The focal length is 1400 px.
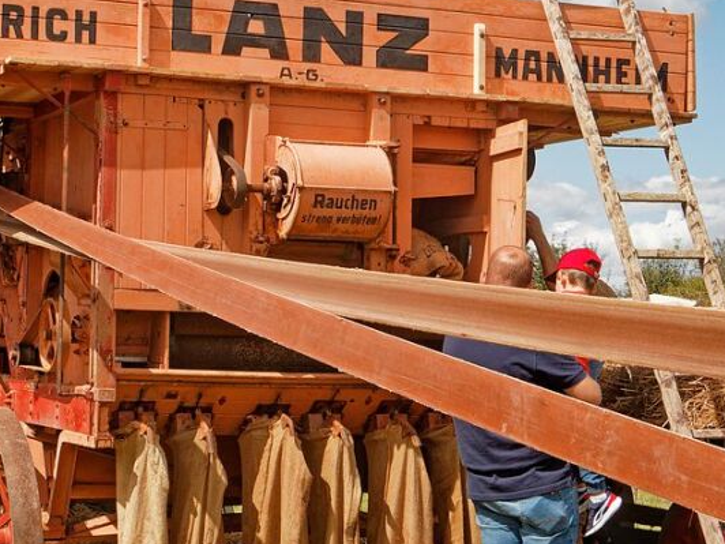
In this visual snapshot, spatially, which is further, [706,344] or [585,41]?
[585,41]

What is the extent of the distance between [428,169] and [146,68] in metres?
1.62

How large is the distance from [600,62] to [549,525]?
2.84m

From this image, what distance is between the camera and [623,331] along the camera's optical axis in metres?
2.66

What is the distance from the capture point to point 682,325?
8.50ft

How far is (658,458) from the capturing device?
2.52m

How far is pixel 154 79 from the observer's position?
6.45m

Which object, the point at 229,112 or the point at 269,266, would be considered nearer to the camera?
the point at 269,266

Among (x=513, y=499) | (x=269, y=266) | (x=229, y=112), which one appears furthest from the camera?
(x=229, y=112)

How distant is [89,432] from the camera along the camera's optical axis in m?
6.29

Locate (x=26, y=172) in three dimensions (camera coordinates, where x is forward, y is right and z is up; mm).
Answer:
(7607, -1840, 545)

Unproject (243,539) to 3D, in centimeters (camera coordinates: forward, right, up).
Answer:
(623, -53, -118)

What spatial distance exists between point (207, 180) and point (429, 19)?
4.66 feet

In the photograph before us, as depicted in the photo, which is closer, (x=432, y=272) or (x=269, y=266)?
(x=269, y=266)

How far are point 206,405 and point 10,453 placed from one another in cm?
91

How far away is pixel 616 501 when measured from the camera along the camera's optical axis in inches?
296

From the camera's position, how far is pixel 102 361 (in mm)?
6221

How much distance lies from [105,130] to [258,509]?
1.84 metres

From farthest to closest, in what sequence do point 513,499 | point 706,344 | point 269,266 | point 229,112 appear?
point 229,112, point 513,499, point 269,266, point 706,344

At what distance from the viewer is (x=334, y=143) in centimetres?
672

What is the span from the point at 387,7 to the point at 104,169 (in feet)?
5.38

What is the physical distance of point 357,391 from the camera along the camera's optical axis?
6608 millimetres

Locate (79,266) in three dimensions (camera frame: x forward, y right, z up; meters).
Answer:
(6.58, -1.33, 0.03)
